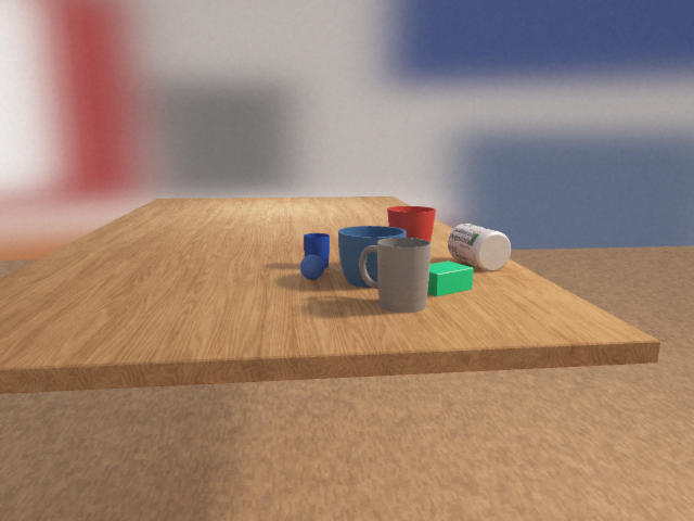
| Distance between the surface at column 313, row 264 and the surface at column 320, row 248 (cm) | 8.9 |
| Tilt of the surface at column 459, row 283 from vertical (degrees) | 0 |
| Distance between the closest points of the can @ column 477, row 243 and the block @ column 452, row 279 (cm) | 8.4 |
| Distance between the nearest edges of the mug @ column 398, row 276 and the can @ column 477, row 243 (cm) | 20.9 |
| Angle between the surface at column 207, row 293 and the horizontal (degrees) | 0 |
